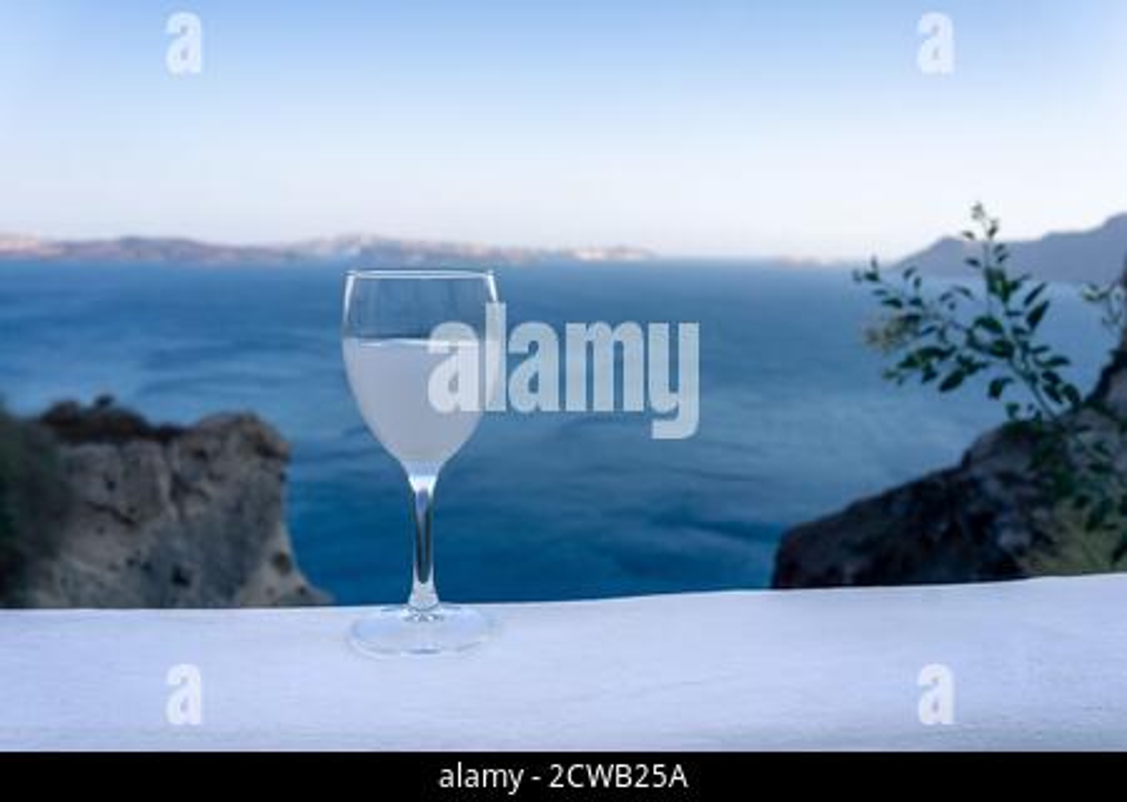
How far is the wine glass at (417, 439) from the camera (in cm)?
62.6
